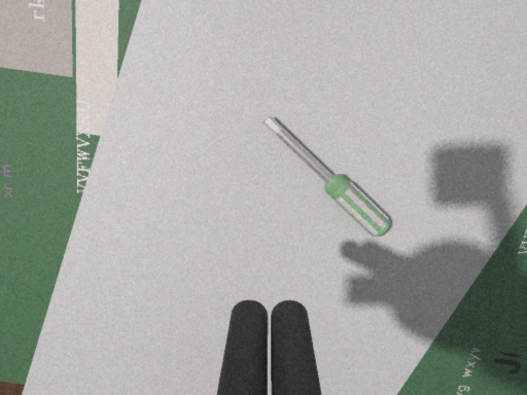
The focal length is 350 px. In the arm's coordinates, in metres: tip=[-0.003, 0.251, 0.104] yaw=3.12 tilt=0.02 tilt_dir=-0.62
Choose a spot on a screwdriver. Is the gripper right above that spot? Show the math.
Screwdriver: at (338, 187)
Going straight down, the gripper lands at: (272, 207)
Offset right in the image ≈ 0.039 m
Offset up in the image ≈ 0.017 m
Image right, in the arm's axes = (cos(yaw), sin(yaw)) = (cos(3.12), sin(3.12)) = (-1.000, 0.022)
Image up, in the arm's axes = (-sin(yaw), cos(yaw)) = (-0.022, -1.000)
Move = offset right * image right + offset up * image up = 0.039 * (-1.000, 0.022) + 0.017 * (-0.022, -1.000) = (-0.039, -0.016) m
Target = tip + move = (-0.003, 0.251) + (-0.039, -0.016) = (-0.042, 0.235) m
Distance to move = sqrt((-0.039)^2 + (-0.016)^2) = 0.042 m
Lined up (within 0.02 m)? 0.042 >= 0.02, so no
